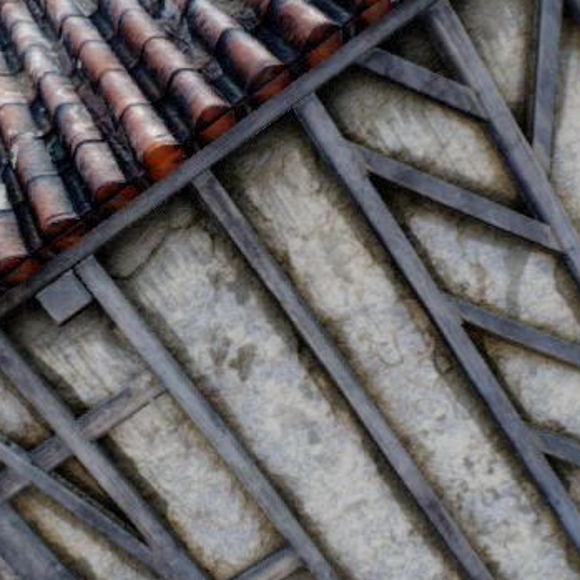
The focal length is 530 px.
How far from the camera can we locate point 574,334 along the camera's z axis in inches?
82.3

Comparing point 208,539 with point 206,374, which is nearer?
point 206,374

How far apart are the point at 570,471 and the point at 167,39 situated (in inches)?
85.0

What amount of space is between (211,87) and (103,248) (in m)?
0.62

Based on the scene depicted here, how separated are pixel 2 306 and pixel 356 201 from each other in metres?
1.22

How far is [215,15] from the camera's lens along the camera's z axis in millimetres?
1637

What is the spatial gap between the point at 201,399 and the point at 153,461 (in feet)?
0.99

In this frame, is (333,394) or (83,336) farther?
(333,394)

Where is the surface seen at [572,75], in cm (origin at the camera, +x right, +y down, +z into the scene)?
(89, -69, 187)

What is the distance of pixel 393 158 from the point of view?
1.82 m

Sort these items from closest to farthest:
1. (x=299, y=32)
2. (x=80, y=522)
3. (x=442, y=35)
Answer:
(x=299, y=32) → (x=442, y=35) → (x=80, y=522)

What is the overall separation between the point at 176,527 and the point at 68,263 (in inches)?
42.3

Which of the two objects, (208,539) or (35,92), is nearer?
(35,92)

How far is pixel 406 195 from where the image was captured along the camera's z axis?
186 cm

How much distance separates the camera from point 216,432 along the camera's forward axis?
188 cm

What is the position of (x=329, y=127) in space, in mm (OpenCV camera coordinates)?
(115, -518, 1721)

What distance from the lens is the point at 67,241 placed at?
1.56m

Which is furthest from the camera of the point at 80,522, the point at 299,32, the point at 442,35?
the point at 80,522

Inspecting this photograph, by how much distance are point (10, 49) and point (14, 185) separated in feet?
2.52

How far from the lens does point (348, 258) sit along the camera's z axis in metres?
1.87

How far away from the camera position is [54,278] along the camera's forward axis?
5.38 ft

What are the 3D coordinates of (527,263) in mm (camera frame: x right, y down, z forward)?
(797, -94, 1994)

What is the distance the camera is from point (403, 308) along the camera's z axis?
76.5 inches
